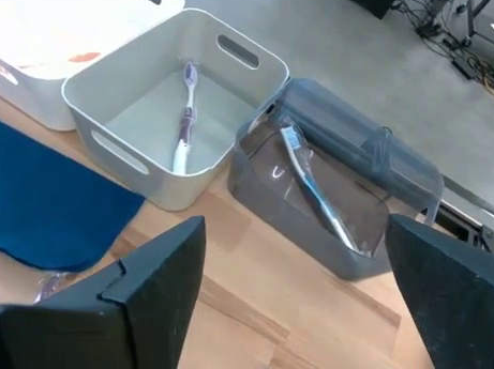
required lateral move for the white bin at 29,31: left
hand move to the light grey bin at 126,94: left by 16.4 centimeters, up by 0.5 centimeters, forward by 27.8 centimeters
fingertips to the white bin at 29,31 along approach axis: 31.3 centimeters
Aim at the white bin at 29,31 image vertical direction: up
